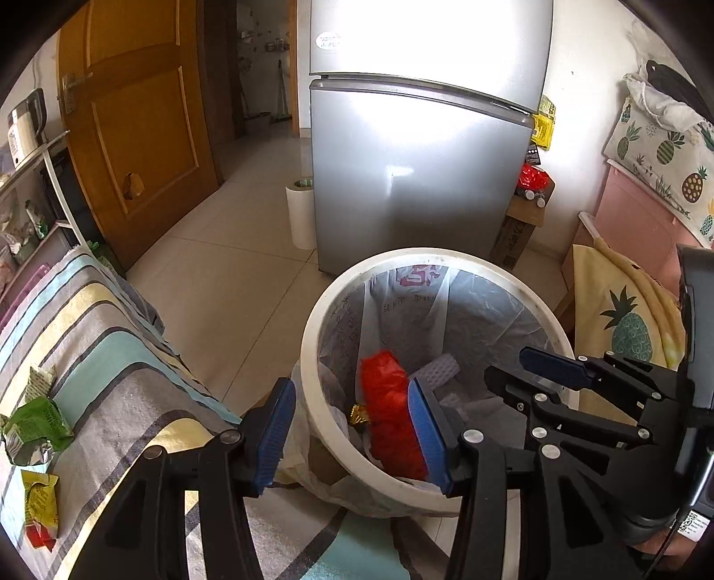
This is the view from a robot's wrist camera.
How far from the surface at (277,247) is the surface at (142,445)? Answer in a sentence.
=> The direct distance between the surface at (142,445) and the surface at (277,247) works out to 98.7 centimetres.
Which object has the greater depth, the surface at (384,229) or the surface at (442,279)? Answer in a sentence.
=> In terms of distance to the camera, between the surface at (384,229) and the surface at (442,279) the larger belongs to the surface at (384,229).
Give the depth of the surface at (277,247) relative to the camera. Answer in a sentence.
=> The surface at (277,247) is at a depth of 102.0 centimetres.
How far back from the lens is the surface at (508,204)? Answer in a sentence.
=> The surface at (508,204) lies at roughly 51.1 centimetres from the camera.
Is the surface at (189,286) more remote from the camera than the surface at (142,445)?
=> Yes.
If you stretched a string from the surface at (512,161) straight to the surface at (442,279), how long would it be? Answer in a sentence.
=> The segment joining the surface at (512,161) and the surface at (442,279) has a length of 38.3 centimetres.
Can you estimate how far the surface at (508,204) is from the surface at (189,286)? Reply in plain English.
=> Straight-line distance, the surface at (189,286) to the surface at (508,204): 103.5 centimetres.
